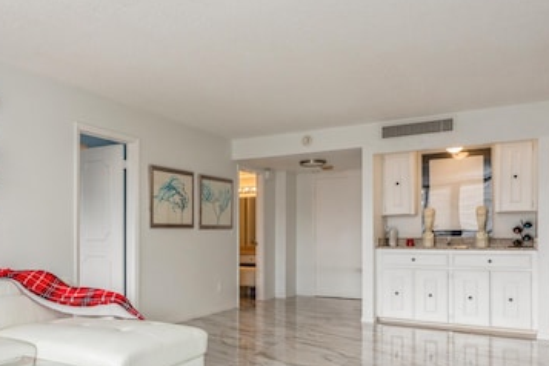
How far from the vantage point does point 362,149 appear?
6.12 metres

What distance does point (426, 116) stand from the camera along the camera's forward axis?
18.9 ft

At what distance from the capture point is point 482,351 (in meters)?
4.59

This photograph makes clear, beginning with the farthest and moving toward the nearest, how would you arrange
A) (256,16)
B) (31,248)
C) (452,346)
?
(452,346)
(31,248)
(256,16)

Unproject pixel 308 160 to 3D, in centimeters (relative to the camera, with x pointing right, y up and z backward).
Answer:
(42, 28, -692)

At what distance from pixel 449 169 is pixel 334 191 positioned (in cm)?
227

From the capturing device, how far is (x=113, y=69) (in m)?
3.87

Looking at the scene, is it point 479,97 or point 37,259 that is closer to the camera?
point 37,259

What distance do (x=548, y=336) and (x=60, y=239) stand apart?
4.73m

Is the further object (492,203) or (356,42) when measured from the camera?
(492,203)

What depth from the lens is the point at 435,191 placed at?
642 centimetres

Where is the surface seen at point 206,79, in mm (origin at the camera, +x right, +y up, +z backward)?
(-581, 854, -4198)

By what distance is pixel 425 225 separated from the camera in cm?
628

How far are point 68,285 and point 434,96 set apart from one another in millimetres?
3717

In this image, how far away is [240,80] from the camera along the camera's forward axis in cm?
428

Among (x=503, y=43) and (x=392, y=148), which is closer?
(x=503, y=43)

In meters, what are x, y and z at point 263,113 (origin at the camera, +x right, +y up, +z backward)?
(-0.14, 0.73, -5.40)

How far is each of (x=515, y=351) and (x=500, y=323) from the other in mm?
782

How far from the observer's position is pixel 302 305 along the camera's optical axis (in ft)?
23.5

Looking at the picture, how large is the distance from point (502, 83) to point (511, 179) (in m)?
1.44

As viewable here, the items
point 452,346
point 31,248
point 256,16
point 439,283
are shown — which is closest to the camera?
point 256,16

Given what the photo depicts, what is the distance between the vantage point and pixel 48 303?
333 centimetres

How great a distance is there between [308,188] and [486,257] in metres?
3.48
